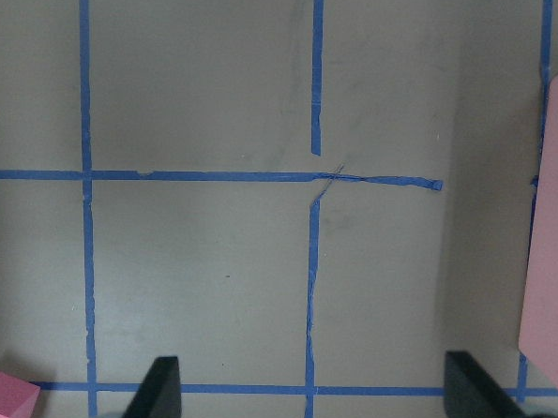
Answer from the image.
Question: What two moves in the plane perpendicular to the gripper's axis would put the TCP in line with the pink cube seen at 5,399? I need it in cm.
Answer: left by 29.2 centimeters, down by 16.8 centimeters

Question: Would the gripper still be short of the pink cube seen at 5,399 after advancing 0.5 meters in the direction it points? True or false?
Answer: false

